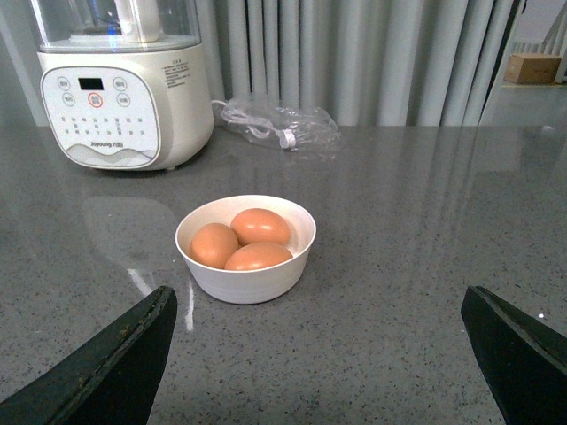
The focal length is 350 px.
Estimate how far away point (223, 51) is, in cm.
66.1
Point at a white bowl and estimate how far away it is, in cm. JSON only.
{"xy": [246, 277], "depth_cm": 25.4}
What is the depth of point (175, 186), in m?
0.48
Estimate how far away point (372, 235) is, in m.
0.37
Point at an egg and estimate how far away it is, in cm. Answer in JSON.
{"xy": [259, 226], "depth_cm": 31.8}
